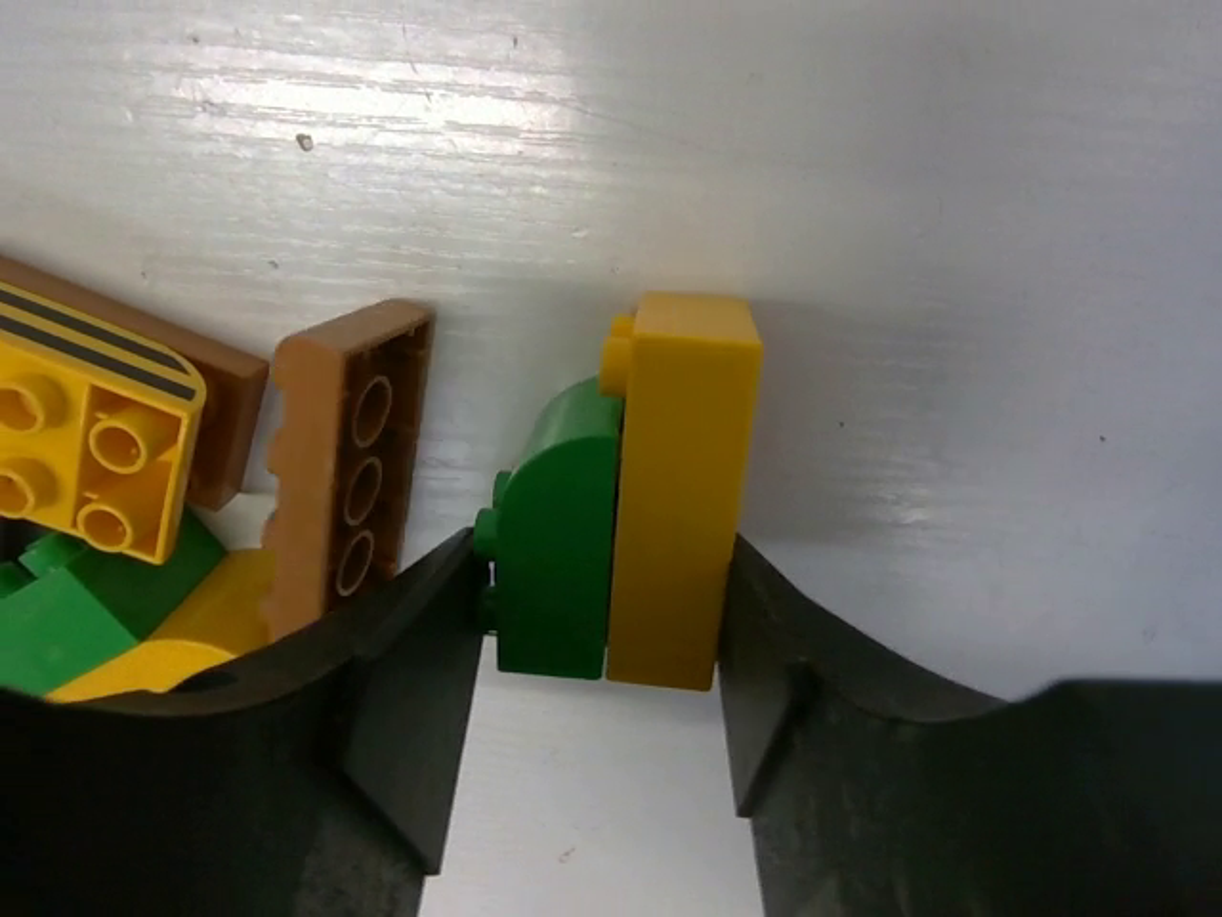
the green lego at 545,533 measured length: 4.9 cm.
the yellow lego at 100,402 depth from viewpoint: 11.9 cm.
